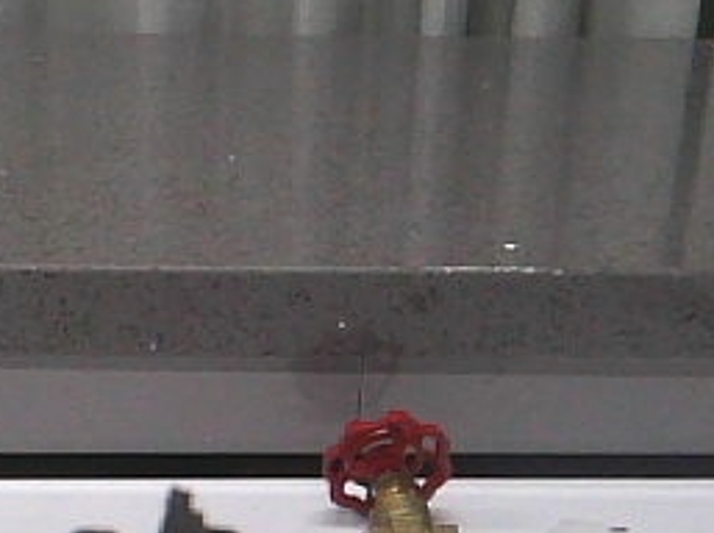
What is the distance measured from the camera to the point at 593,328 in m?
0.59

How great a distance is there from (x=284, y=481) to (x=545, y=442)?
0.12 meters

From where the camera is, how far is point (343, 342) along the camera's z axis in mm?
576

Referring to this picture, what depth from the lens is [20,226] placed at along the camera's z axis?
596 mm

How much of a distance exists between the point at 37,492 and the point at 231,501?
8.1cm

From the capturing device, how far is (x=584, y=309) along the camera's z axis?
583 mm

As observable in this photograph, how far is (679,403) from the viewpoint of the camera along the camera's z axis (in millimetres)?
608

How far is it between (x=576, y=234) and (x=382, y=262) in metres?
0.10

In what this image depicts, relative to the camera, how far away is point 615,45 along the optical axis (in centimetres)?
119.5

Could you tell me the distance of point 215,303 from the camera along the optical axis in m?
0.56

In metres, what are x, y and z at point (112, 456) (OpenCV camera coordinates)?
(-0.106, 0.083, 0.584)

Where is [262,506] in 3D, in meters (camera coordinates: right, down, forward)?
(-0.039, 0.099, 0.560)

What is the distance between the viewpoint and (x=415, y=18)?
123.1 cm

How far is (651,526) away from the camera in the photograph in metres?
0.57

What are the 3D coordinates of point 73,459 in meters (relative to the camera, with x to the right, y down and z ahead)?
(-0.123, 0.085, 0.584)

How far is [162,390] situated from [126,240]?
0.07 metres
